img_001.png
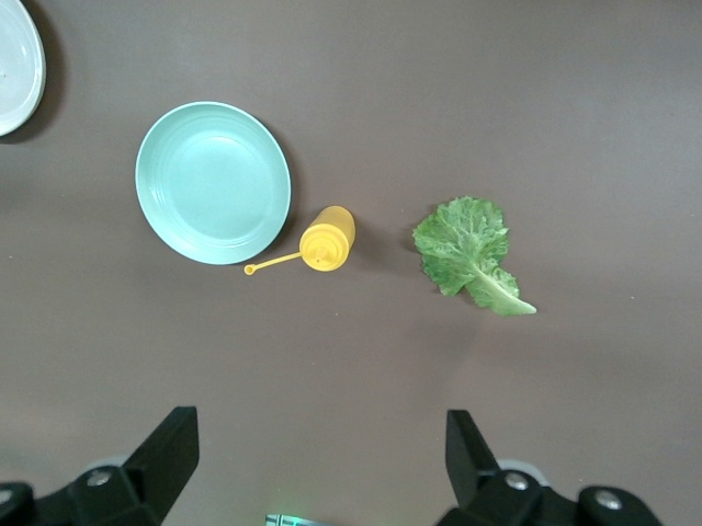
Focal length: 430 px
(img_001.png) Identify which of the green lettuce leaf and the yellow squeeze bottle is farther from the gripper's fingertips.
green lettuce leaf
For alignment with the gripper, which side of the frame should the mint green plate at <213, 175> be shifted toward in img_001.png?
right
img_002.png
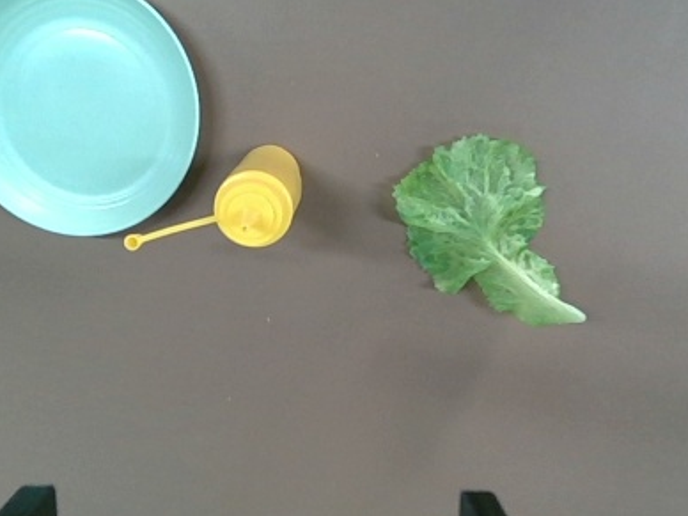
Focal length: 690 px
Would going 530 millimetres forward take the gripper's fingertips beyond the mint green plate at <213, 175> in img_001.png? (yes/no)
Yes.
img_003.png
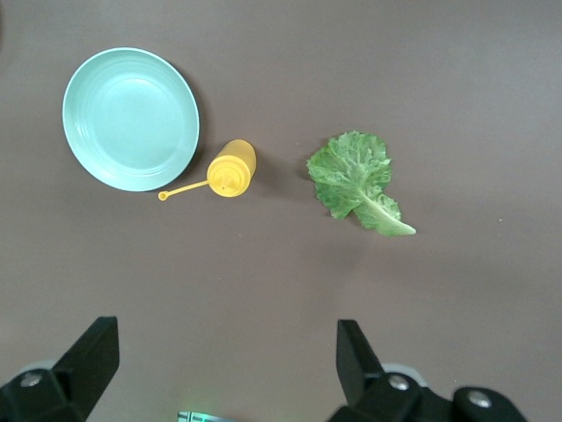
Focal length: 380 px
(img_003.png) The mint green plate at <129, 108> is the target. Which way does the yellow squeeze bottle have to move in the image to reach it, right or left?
left
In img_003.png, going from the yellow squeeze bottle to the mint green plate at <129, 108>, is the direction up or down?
up
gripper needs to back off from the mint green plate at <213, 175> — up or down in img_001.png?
down
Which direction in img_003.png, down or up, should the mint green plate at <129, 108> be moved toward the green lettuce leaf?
down
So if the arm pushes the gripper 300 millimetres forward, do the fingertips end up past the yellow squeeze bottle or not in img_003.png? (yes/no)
Yes.
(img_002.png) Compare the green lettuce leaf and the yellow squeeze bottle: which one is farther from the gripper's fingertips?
green lettuce leaf
